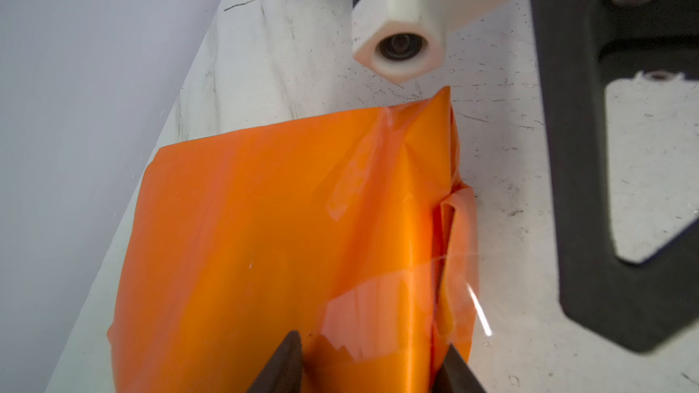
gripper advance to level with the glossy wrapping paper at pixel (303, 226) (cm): 3.3
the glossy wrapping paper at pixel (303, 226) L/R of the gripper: left
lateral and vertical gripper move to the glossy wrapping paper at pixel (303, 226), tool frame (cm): left: 2.7 and up: 2.6
